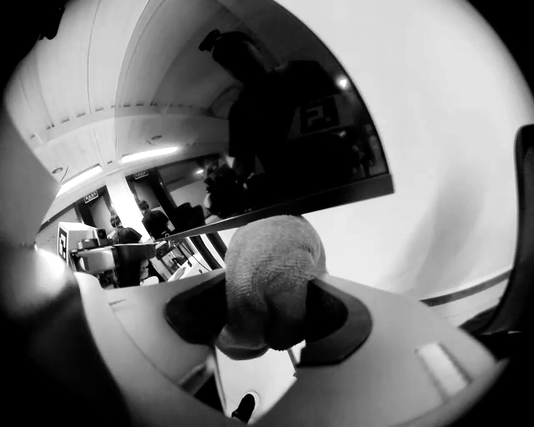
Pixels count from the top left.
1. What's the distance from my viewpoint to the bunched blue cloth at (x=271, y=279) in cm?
6.4cm.
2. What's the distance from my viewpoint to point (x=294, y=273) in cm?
6.5cm.
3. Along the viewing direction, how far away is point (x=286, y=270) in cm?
6.4cm.
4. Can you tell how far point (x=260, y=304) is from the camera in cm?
6.2cm.
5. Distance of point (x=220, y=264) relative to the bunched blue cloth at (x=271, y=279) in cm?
74.8cm.
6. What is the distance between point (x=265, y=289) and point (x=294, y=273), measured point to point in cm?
1.8cm.
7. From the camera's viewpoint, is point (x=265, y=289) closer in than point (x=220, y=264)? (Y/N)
Y.
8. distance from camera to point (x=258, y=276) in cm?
6.4cm.
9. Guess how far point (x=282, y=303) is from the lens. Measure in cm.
6.2cm.
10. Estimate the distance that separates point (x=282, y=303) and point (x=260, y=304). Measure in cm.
1.3cm.
